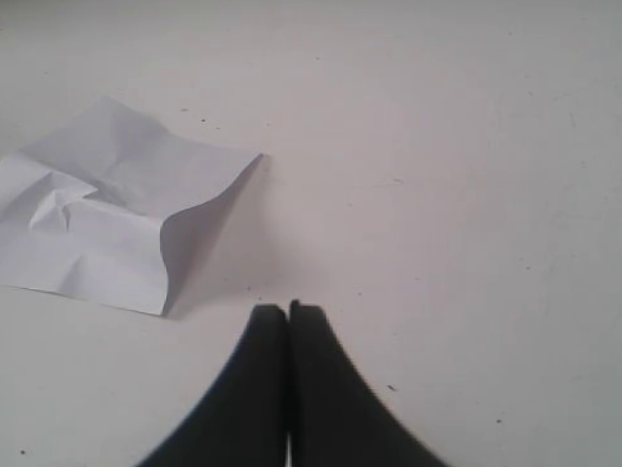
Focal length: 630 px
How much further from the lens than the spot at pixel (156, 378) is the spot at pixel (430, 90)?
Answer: 14.1 cm
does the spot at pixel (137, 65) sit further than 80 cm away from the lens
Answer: no
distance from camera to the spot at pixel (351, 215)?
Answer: 32.3 cm
